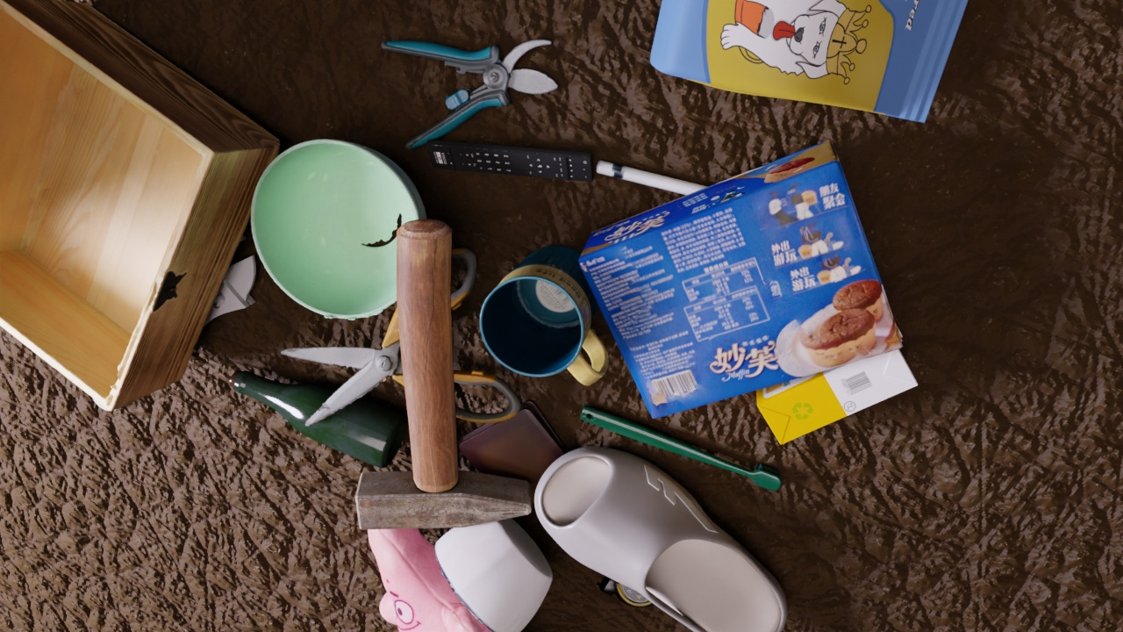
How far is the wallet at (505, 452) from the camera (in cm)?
77.5
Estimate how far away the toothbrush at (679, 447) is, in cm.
73.4
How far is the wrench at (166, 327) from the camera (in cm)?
80.2
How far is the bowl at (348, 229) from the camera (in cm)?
68.9
